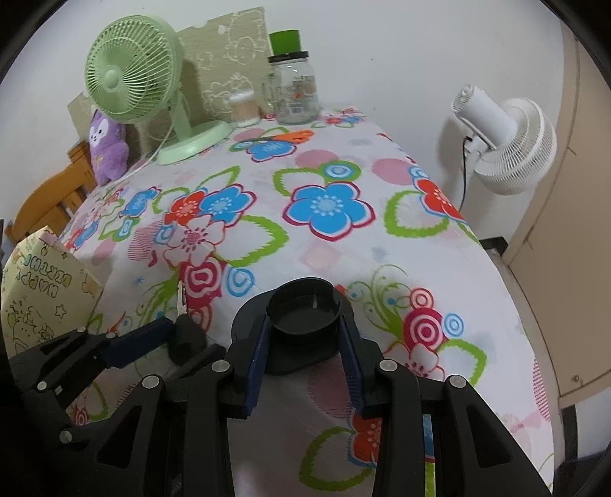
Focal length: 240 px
What's the camera's distance to the raised cup at pixel <296, 358> (meters)? No need to be exact.
=> 0.11 meters
Farther one, the surface at <118, 267> or the surface at <296, 77>?
=> the surface at <296, 77>
Which is nearer to the camera, would you say: the surface at <386, 238> or the surface at <314, 165>?
=> the surface at <386, 238>
I want to know how far the surface at <502, 294> is from the camera. In meters, please. No need to be exact.
=> 0.13 meters
How far into the scene is the surface at <298, 108>, counting from the camera (meters)? No need to be exact.
=> 0.35 meters
Please report the distance between the lens and the surface at <183, 406>. In meters, please. No need to be exact.
=> 0.06 meters
Estimate the distance that separates the raised cup at pixel <296, 358> and the surface at <386, 238>. In meters, please. No need to be exact.
=> 0.11 meters
